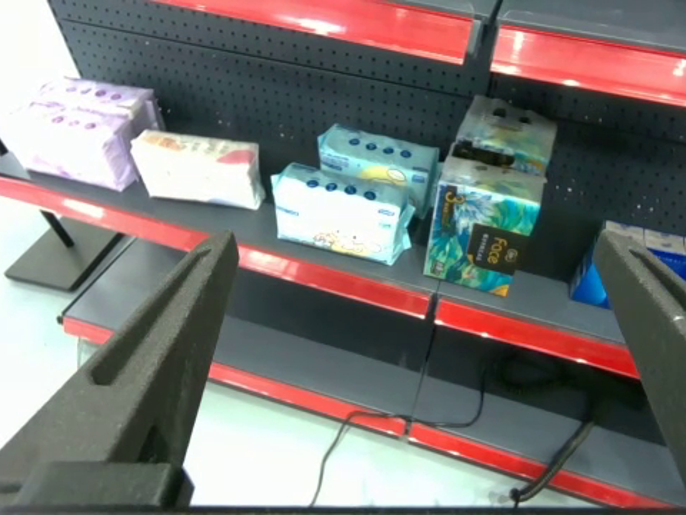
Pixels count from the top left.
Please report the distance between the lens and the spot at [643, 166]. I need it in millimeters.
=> ~718 millimeters
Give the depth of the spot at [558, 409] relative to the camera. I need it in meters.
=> ~0.955 meters
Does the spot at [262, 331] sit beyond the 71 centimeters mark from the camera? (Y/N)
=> Y
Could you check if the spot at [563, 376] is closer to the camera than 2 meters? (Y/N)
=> Y
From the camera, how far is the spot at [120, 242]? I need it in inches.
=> ~56.1 inches
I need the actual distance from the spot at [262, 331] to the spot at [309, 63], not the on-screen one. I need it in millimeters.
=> ~589 millimeters
